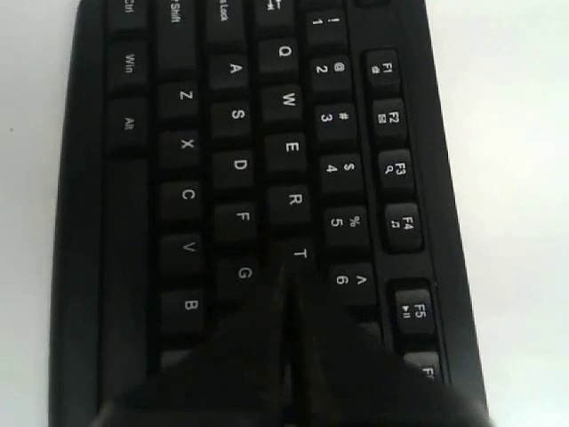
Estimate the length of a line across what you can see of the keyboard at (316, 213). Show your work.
Actual size ≈ 14.1 cm
Endpoints: (57, 213), (456, 213)
Size in the image = 456 − 57 = 399 px
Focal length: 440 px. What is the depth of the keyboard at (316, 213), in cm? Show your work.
Distance = focal length × actual size / size in the image = 440 × 14.1 / 399 = 15.5 cm
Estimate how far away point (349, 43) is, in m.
0.162
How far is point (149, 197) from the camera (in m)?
0.153
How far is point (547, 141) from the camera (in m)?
0.171
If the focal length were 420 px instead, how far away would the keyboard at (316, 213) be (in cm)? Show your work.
Distance = focal length × actual size / size in the image = 420 × 14.1 / 399 = 14.8 cm
